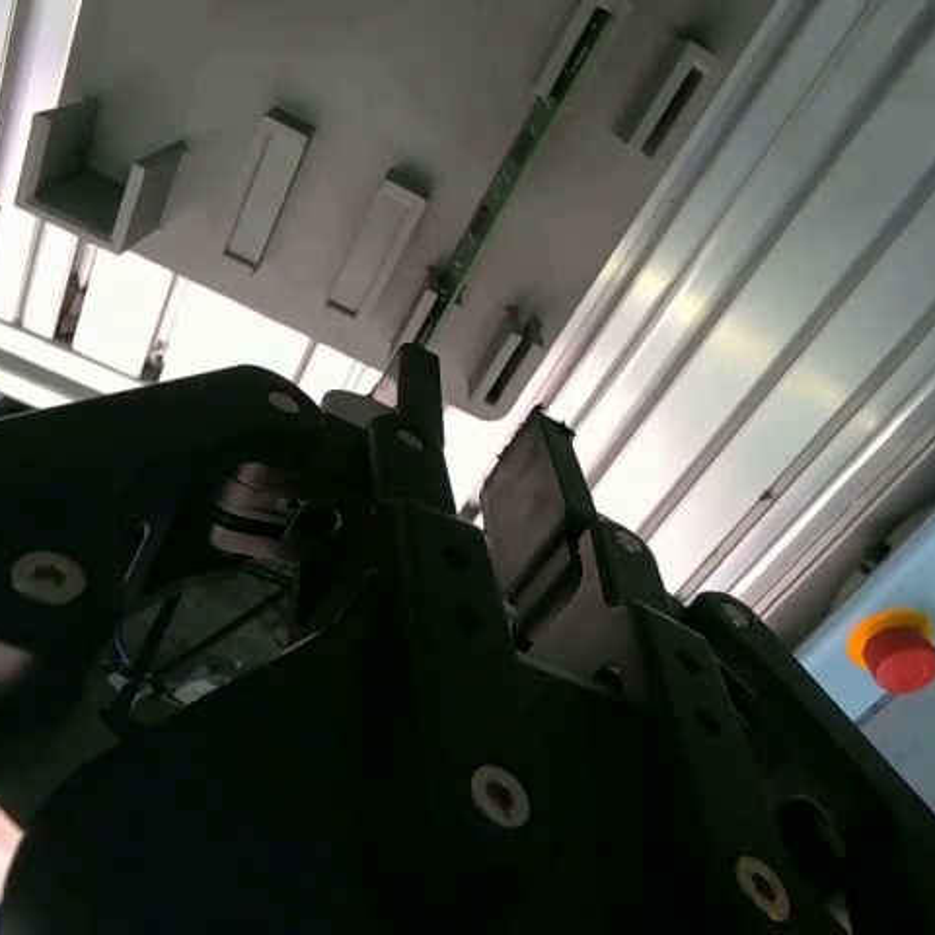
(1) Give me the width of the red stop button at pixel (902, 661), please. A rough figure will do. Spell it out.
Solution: Three centimetres
